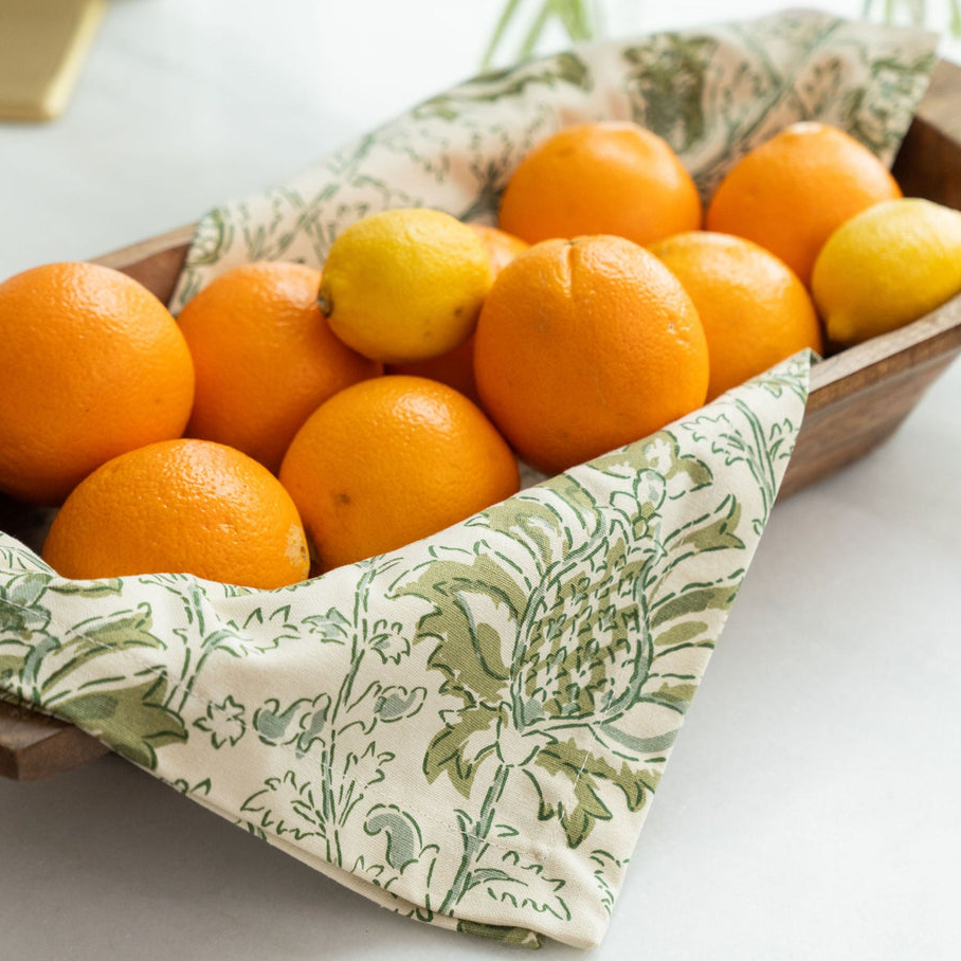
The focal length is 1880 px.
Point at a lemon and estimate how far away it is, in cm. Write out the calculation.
Location: (404, 285)
Edges: (320, 309), (489, 258)
Size in pixels = √((489 - 320)² + (309 - 258)²) = 177 px
Actual size ≈ 6.1 cm
Distance from the camera = focal length × actual size / size in pixels = 1880 × 6.1 / 177 = 64.8 cm
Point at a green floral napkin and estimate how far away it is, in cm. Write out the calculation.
Location: (568, 89)
Edges: (200, 224), (931, 40)
Size in pixels = √((931 - 200)² + (224 - 40)²) = 754 px
Actual size ≈ 31.7 cm
Distance from the camera = focal length × actual size / size in pixels = 1880 × 31.7 / 754 = 79.0 cm
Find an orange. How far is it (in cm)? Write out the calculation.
Location: (180, 519)
Edges: (56, 517), (301, 523)
Size in pixels = √((301 - 56)² + (523 - 517)²) = 245 px
Actual size ≈ 7.7 cm
Distance from the camera = focal length × actual size / size in pixels = 1880 × 7.7 / 245 = 59.1 cm
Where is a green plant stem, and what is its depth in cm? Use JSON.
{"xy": [512, 3], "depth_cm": 91.4}
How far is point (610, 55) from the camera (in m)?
0.808
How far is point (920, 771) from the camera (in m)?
0.646
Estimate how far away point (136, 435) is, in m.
0.627
